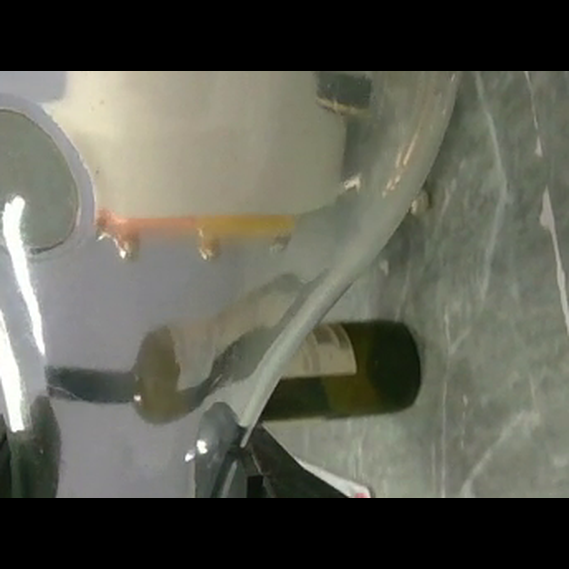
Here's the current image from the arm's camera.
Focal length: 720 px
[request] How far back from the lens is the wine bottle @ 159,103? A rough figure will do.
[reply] 8 centimetres
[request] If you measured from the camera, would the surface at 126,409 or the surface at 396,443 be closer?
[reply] the surface at 126,409
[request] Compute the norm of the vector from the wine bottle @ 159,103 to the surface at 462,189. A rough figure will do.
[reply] 43 centimetres
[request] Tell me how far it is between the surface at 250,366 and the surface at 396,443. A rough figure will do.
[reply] 49 centimetres
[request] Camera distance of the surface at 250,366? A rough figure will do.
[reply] 11 centimetres
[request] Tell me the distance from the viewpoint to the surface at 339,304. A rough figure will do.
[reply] 66 centimetres
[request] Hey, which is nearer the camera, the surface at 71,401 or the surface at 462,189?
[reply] the surface at 71,401
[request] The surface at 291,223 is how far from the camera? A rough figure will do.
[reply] 10 centimetres
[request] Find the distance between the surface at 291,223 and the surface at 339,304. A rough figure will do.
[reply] 57 centimetres
